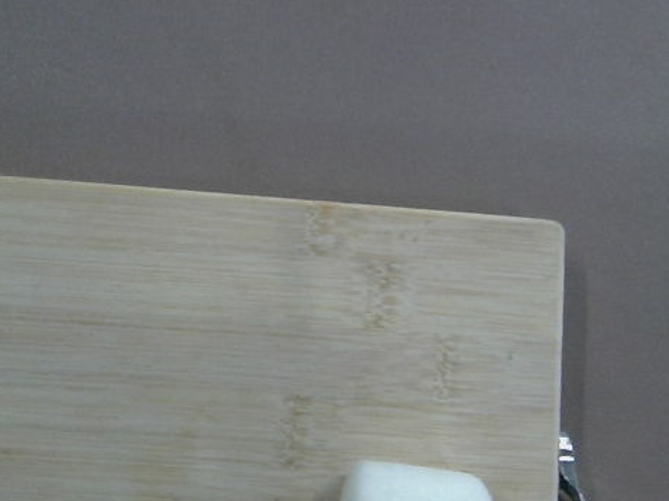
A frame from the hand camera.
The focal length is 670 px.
Please verify whether the lens is less than 0.09 metres from the spot at (324, 132). Format: JSON
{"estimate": false}
Roughly how far is the spot at (387, 173) from the spot at (635, 415) in the actual scene in m? Format: JSON
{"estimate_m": 0.104}
Guess how far the spot at (46, 133) is from the lens. Use m. Format: JSON
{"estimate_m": 0.204}
